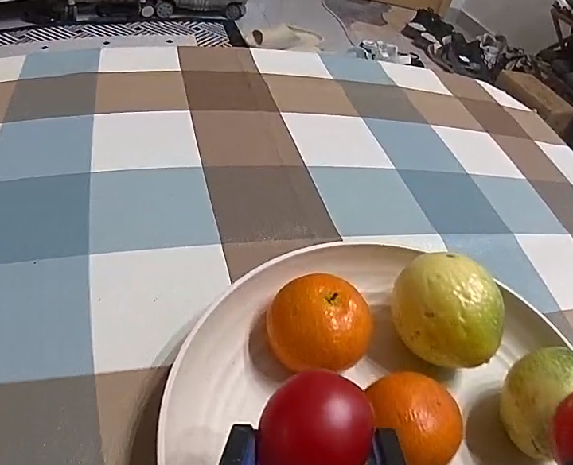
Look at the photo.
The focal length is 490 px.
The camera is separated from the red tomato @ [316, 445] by 106 mm.
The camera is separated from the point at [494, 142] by 466 mm.
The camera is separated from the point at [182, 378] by 186 mm.
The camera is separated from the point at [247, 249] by 283 mm.
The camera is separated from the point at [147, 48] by 452 mm.
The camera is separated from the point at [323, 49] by 1834 mm.
